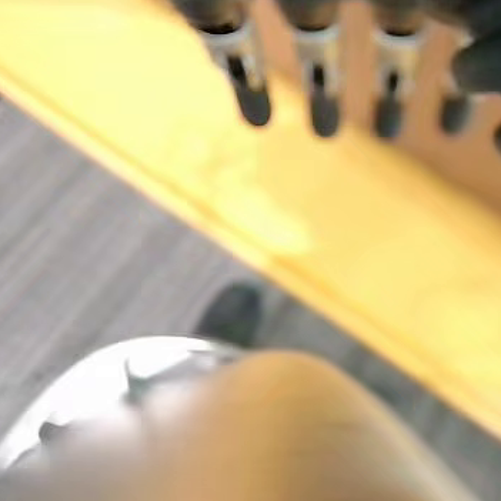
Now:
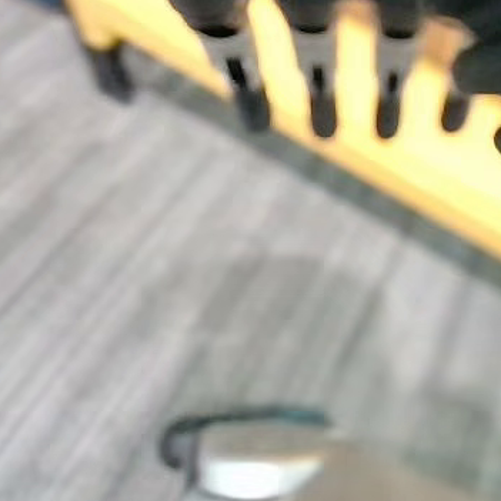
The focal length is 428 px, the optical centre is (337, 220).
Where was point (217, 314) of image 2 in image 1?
[55, 356]
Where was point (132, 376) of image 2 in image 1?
out of view
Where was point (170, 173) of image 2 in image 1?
[22, 184]
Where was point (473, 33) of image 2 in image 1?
on the gripper
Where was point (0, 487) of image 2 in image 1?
out of view
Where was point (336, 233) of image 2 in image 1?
[212, 266]
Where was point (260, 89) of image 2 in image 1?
on the gripper
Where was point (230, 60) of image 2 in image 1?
on the gripper
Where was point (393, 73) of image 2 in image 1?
on the gripper
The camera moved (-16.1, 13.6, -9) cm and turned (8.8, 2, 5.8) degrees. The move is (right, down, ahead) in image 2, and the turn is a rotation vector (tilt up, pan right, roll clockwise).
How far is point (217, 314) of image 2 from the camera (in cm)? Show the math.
In image 1: (55, 356)
Lens distortion: small
Without the rotation = (55, 356) rotated by (-8.8, -2, -5.8) degrees = (32, 469)
Shift in x = 32 - 217 = -185 px
Pixels from centre = 32 - 337 = -305 px
Depth = (focal length · move right - pixels from centre · move ahead) / shift = (428 · (-16.1) - (-305) · (-9)) / (-185) = (-6890.8 - 2745) / (-185) = -9635.8 / (-185) = 52.1 cm
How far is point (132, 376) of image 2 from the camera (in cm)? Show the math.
In image 1: out of view, so can't triangulate
Estimated depth ≈ 47.9 cm
